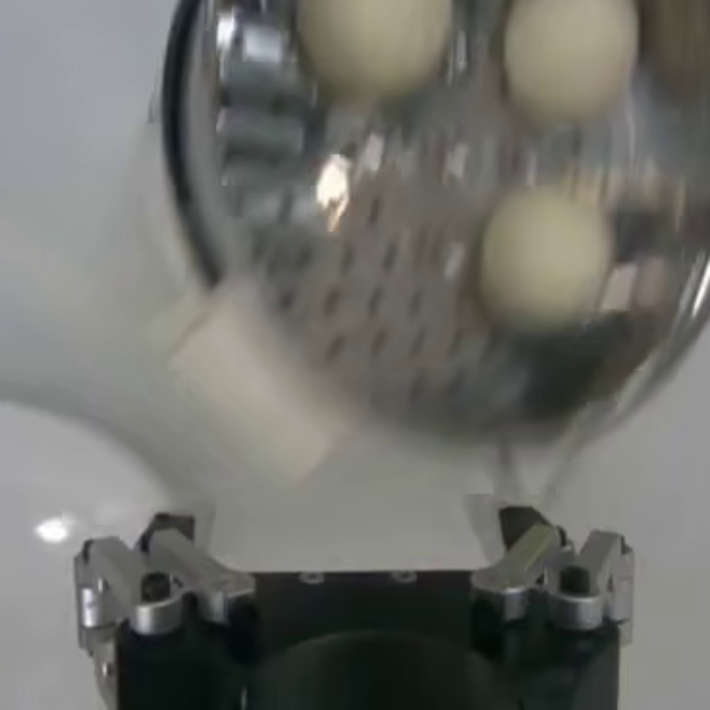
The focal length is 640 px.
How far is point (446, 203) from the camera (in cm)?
32.5
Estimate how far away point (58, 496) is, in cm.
41.4
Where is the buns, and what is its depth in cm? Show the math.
Position in the image: (545, 255)
Opposite edges: (545, 186), (545, 327)
Apparent span = 327 - 186 = 141 px
Actual span ≈ 7.3 cm
Depth = focal length * actual span / apparent span = 640 * 7.3 / 141 = 33.1 cm
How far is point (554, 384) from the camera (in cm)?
34.7
